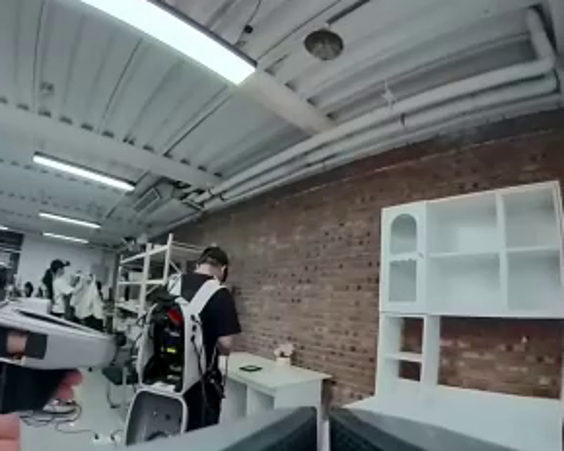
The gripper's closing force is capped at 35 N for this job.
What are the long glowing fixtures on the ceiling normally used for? Lighting the room
Give me the depth of the point at 547,300. 1.07 metres.
Find the depth of the point at 177,232. 5.10 metres.
Let me know whether the point at 288,164 is farther from the camera than 6 metres. Answer yes or no. No.
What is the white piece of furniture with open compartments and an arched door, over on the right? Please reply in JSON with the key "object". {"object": "shelving cabinet"}
Give me the depth of the white desk seen at 481,415. 1.01 metres.
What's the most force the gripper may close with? 35 N
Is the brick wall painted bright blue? No, it's reddish brown
